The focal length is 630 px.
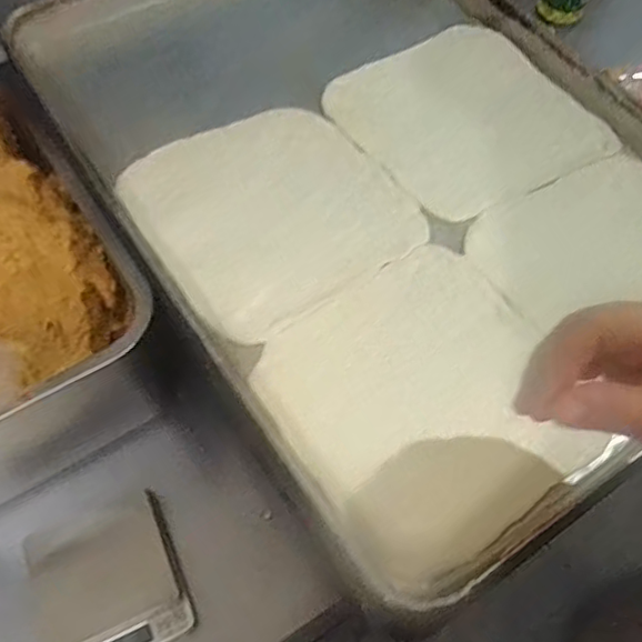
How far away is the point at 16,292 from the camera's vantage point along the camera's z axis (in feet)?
1.704

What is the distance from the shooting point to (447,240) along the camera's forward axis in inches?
18.59

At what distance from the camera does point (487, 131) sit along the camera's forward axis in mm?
543

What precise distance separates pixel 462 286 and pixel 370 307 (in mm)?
70

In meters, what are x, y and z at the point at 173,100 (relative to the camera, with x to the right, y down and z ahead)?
(-0.121, -0.184, 0.574)

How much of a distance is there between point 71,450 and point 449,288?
34.5 centimetres

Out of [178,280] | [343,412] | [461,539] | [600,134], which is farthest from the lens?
[600,134]

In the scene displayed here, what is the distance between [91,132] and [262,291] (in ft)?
0.669

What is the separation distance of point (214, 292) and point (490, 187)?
23.2cm

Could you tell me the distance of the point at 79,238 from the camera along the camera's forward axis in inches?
20.78

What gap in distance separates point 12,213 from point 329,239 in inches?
9.64

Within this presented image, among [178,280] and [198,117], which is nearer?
[178,280]

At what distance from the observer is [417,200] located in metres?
0.495

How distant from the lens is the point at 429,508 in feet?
1.201

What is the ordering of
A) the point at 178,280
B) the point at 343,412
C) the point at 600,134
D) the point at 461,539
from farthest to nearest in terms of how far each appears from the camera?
the point at 600,134, the point at 178,280, the point at 343,412, the point at 461,539

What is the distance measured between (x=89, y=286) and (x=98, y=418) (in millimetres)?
113

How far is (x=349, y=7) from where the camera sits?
2.121 ft

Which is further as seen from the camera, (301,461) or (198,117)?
(198,117)

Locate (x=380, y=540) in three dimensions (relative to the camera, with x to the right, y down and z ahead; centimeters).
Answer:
(3.5, 12.8, 35.6)

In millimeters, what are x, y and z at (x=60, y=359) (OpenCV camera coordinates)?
(-191, 31, 499)

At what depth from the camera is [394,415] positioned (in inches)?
15.65

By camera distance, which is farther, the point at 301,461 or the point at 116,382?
the point at 116,382

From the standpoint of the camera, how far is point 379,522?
0.360 metres
